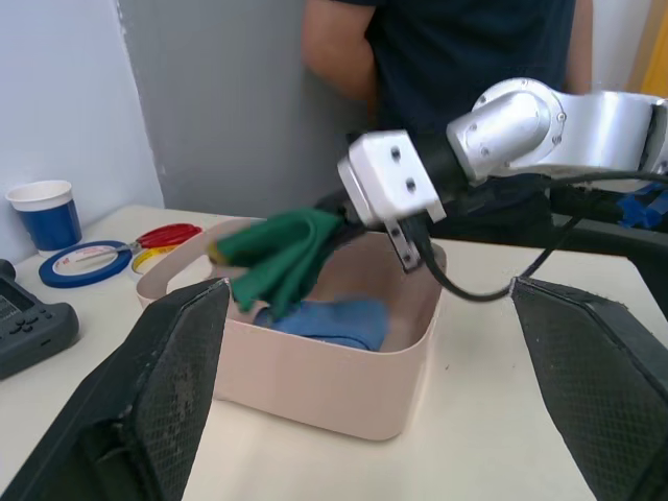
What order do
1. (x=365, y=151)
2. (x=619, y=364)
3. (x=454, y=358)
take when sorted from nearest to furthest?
(x=619, y=364), (x=365, y=151), (x=454, y=358)

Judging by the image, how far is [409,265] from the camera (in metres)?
0.264

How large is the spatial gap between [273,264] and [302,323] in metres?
0.066

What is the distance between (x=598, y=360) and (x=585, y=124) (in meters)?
0.237

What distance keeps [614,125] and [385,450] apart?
0.265 metres

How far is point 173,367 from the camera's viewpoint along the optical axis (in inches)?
2.67

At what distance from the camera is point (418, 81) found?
633mm

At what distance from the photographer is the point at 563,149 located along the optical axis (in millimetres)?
260

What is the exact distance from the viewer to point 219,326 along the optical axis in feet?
0.303

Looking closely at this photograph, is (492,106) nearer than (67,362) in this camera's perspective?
Yes

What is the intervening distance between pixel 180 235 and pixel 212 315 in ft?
1.966

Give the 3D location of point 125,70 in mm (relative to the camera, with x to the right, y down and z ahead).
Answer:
(-397, -343, 776)

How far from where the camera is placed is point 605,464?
70 mm

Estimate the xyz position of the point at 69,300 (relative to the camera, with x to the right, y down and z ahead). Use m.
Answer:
(-0.335, 0.063, 0.515)

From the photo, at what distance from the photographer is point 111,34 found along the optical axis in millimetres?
735

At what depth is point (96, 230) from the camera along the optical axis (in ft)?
2.353

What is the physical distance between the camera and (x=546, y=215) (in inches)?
28.85

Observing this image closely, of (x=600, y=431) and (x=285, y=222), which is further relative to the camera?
(x=285, y=222)

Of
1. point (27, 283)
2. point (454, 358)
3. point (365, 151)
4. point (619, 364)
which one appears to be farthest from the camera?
point (27, 283)

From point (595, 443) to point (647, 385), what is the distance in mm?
19

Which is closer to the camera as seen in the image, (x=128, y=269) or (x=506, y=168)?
(x=506, y=168)

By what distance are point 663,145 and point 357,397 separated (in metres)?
0.246

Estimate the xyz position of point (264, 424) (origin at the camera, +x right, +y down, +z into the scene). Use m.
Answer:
(-0.055, 0.137, 0.322)
